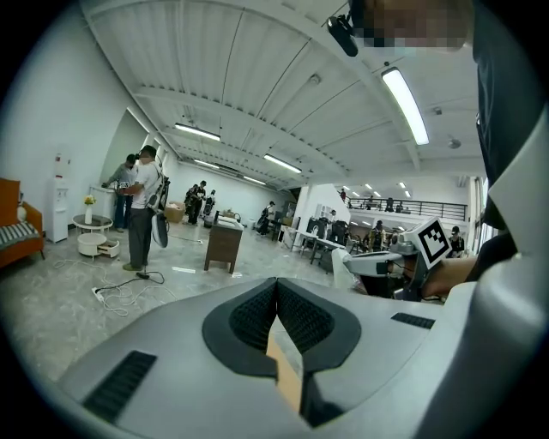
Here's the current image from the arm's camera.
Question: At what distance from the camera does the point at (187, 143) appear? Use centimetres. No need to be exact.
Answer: Approx. 414 cm.

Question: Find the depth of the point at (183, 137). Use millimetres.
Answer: Approx. 3381 mm.

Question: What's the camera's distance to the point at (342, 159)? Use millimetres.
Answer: Approx. 3112 mm.

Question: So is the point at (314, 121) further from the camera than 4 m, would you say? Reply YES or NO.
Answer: NO.

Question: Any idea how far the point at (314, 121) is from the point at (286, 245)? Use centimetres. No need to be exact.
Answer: Approx. 428 cm.

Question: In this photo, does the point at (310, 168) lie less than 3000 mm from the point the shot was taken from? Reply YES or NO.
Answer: NO.

